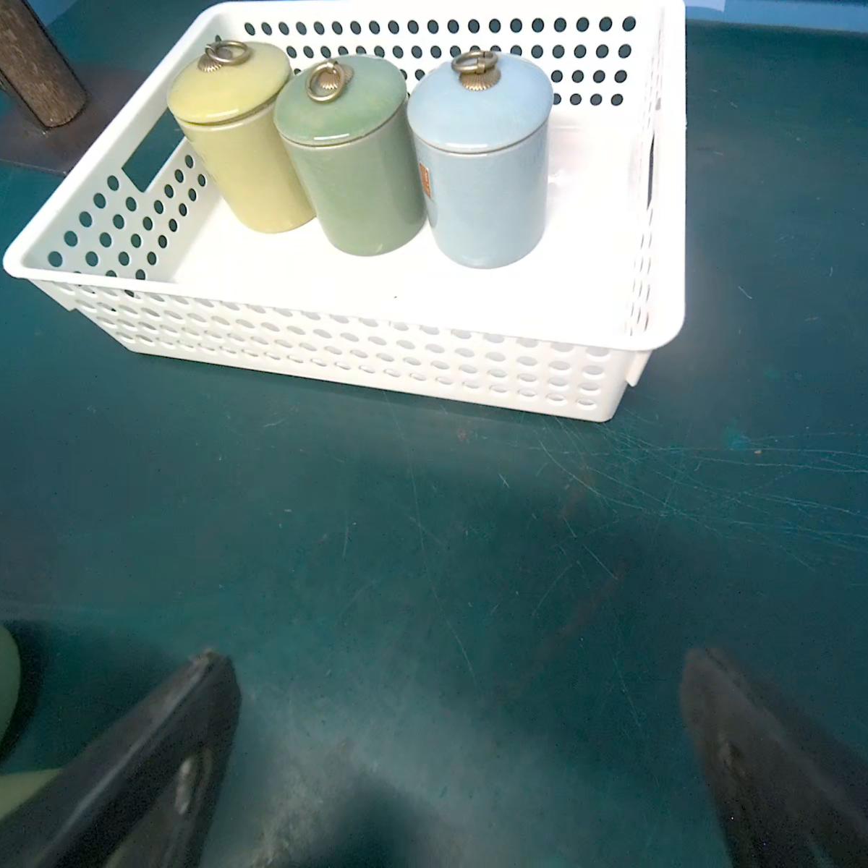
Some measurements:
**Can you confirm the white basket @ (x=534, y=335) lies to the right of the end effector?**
yes

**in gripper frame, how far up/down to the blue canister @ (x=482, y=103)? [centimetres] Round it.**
11 cm up

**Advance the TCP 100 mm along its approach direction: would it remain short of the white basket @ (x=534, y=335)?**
yes

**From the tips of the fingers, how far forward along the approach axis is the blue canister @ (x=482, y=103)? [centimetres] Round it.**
24 cm

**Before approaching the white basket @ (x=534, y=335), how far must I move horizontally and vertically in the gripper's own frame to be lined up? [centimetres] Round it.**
4 cm right; 2 cm up

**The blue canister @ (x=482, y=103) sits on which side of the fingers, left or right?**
right

